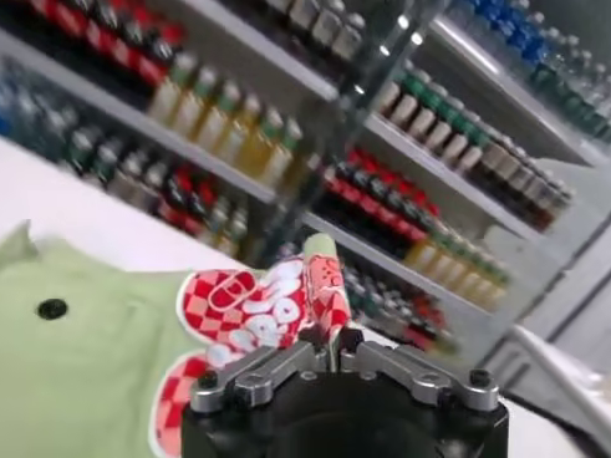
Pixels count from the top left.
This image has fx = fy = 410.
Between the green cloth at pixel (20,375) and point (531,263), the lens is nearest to the green cloth at pixel (20,375).
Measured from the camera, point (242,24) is 109 centimeters away.
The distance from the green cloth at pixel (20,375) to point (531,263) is 169 centimeters.
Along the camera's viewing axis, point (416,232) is 143 centimeters out.
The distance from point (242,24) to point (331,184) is 53 centimeters.
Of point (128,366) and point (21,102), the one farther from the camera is point (21,102).
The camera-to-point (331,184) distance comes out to 132 centimeters.
